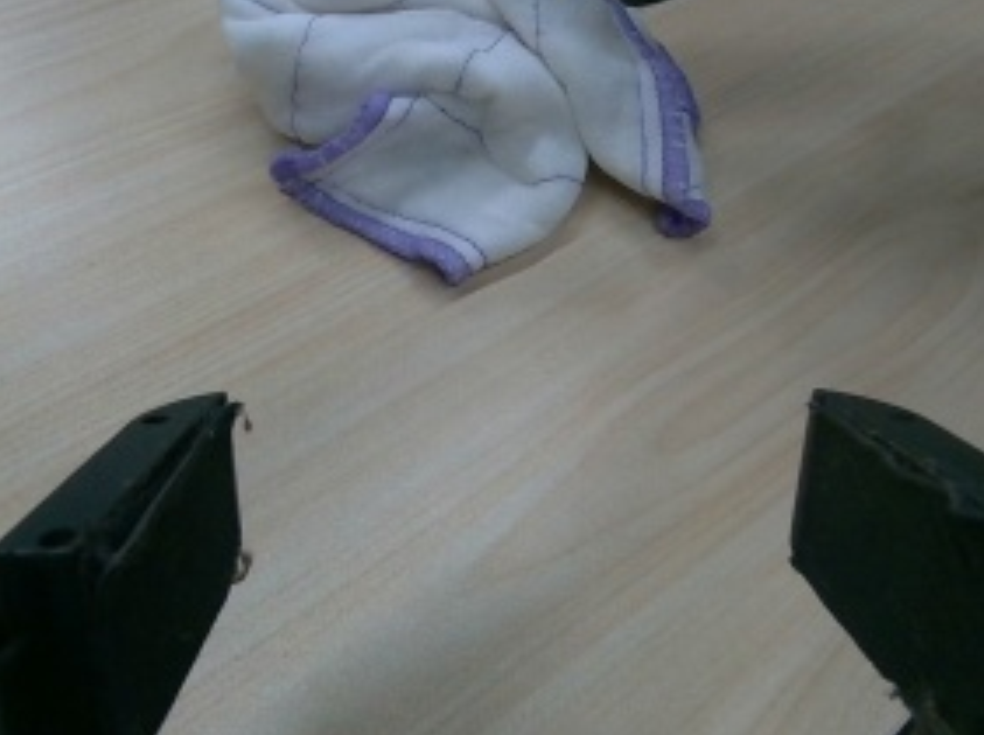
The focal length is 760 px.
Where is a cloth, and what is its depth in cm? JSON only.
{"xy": [456, 71], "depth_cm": 18.1}
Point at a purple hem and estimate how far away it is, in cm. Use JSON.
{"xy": [295, 162], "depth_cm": 19.4}
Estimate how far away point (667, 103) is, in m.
0.204
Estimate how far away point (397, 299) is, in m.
0.184
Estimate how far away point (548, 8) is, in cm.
19.0
